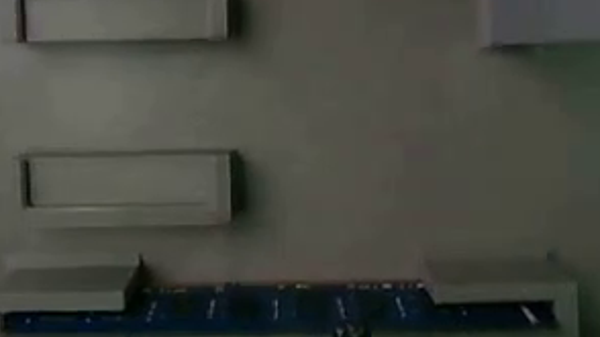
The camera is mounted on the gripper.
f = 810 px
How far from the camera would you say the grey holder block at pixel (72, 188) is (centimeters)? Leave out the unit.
21.0
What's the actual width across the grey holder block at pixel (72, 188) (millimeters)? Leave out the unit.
19
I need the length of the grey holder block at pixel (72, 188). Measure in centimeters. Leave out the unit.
5.4
